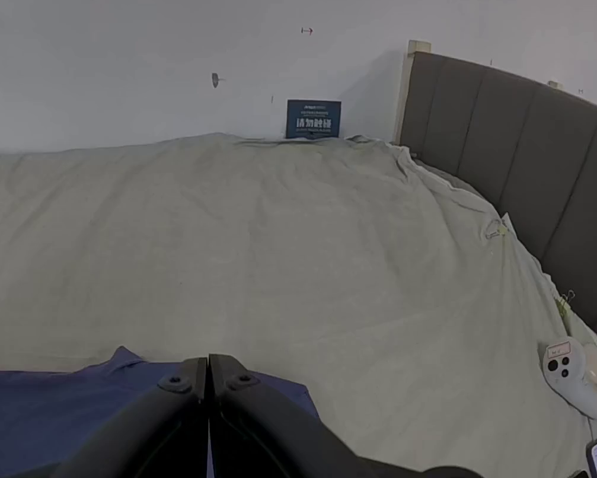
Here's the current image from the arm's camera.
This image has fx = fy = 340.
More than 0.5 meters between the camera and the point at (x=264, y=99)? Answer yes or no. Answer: yes
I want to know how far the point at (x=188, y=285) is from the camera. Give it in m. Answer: 0.425 meters
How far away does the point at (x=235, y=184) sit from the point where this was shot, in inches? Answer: 26.6 inches
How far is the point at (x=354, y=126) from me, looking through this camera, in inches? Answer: 42.5 inches
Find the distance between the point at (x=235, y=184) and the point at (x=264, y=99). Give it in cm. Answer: 42.4 centimeters
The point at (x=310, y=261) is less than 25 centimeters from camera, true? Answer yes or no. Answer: no
